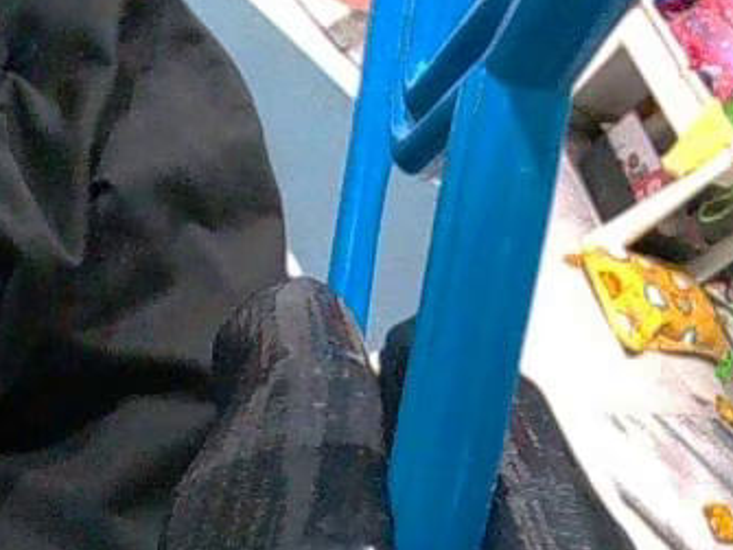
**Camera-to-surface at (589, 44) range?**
Close to 2.5 inches.

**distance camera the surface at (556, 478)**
Its depth is about 2.6 inches.

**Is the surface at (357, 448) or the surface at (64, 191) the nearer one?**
The surface at (357, 448) sits closer.

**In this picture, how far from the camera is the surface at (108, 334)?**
The surface at (108, 334) sits about 10.7 inches away.

